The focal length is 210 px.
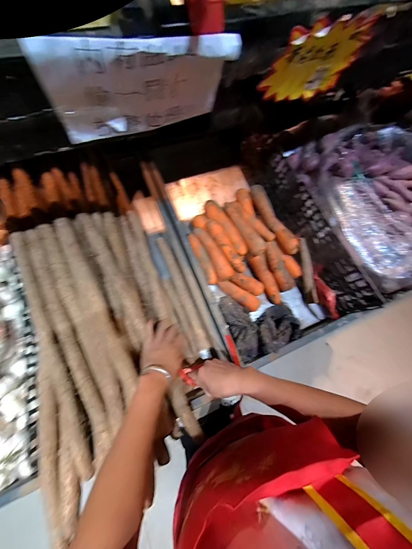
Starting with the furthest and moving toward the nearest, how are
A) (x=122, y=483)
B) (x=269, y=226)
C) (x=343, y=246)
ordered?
1. (x=269, y=226)
2. (x=343, y=246)
3. (x=122, y=483)

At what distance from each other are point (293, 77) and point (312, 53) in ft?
0.12

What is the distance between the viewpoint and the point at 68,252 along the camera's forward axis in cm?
48.7

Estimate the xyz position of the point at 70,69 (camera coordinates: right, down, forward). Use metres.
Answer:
(-0.129, -0.195, 0.201)

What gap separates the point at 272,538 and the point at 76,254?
0.53 m

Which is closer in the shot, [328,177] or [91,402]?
[91,402]

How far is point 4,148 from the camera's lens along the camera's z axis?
269 mm

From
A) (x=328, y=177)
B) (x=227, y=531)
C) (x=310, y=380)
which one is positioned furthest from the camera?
(x=310, y=380)

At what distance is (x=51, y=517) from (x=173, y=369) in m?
0.33

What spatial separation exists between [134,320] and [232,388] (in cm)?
24.3

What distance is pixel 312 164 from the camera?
2.020 feet

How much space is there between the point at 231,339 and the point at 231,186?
538mm

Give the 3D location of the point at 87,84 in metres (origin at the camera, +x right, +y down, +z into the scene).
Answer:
(-0.123, -0.197, 0.220)

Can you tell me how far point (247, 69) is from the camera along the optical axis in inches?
11.80

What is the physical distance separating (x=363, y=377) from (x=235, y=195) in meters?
1.39

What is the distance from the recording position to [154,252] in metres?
0.66

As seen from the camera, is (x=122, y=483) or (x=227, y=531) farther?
(x=122, y=483)

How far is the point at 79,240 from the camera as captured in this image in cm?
53.0

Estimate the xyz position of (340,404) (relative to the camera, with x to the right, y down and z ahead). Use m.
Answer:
(0.209, 0.201, 0.328)

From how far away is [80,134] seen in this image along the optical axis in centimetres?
27.7

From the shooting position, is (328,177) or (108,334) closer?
(108,334)

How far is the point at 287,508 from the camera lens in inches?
7.28

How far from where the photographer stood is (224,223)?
631 millimetres
